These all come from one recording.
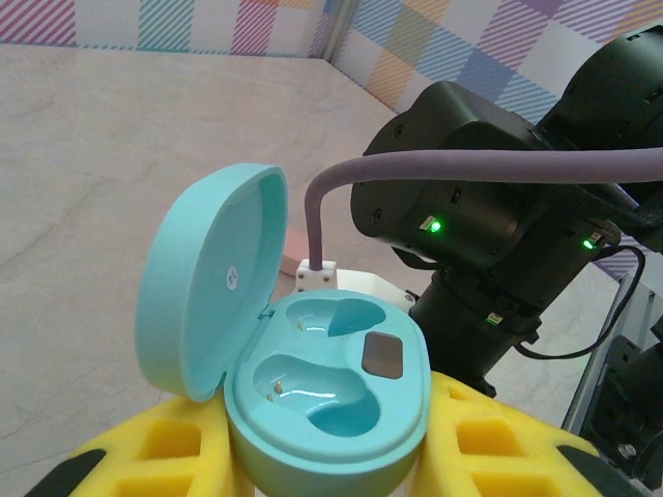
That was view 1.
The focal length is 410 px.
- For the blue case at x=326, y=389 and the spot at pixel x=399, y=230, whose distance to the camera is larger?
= spot at pixel x=399, y=230
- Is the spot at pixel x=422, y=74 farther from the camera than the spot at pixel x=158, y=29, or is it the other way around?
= spot at pixel x=422, y=74
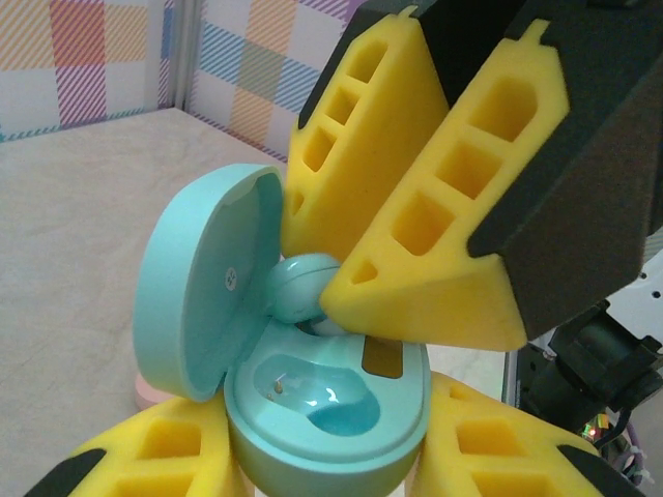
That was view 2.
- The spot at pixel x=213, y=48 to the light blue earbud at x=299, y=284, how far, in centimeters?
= 82.3
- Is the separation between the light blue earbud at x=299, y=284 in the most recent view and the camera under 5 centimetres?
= no
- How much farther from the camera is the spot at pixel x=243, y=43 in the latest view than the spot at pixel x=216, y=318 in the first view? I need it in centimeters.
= 66.8
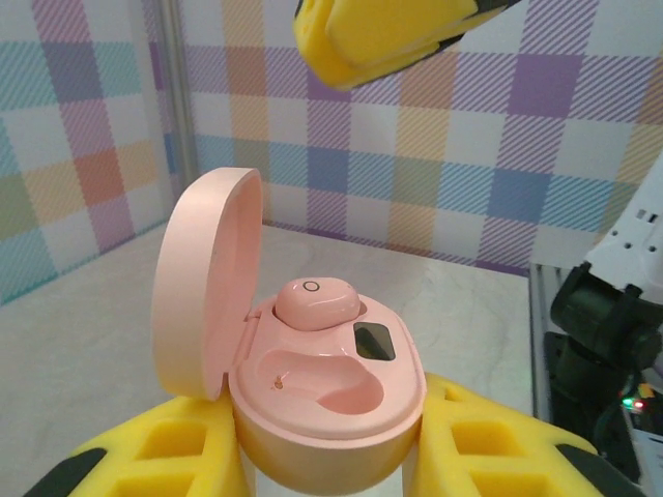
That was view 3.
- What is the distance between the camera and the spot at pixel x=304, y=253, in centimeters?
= 74.7
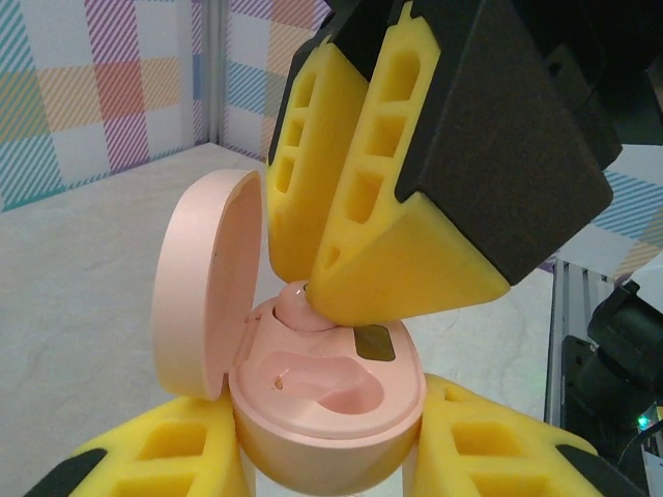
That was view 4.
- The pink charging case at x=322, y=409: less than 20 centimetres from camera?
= yes
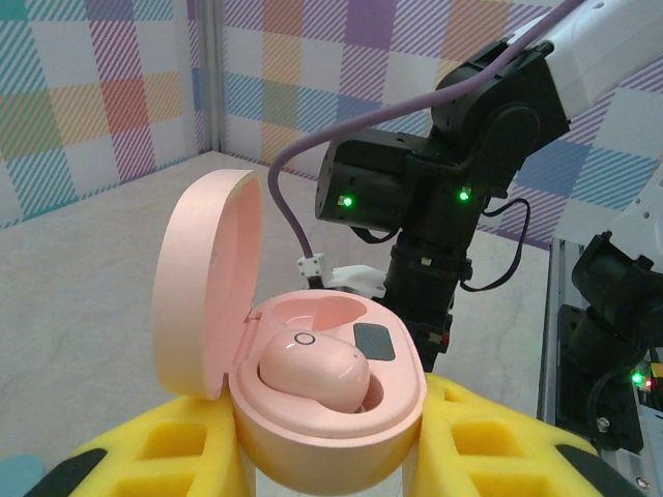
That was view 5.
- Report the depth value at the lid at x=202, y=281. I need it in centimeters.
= 5.6
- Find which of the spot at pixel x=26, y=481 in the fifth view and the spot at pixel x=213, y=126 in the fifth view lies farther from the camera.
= spot at pixel x=213, y=126 in the fifth view
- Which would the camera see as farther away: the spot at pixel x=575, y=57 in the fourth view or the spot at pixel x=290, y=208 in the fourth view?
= spot at pixel x=290, y=208 in the fourth view
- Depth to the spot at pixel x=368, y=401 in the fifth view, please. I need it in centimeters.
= 7.7
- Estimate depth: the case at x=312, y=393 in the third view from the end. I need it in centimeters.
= 7.7
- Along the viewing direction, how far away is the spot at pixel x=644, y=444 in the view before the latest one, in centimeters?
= 40.6
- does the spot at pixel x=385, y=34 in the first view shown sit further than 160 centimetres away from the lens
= no
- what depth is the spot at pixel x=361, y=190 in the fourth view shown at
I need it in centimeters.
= 8.2
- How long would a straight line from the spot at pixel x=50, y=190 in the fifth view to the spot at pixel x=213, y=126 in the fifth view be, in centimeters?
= 37.6
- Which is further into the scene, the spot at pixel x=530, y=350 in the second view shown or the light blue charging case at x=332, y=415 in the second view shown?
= spot at pixel x=530, y=350 in the second view shown
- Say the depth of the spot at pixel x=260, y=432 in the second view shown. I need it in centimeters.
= 6.4
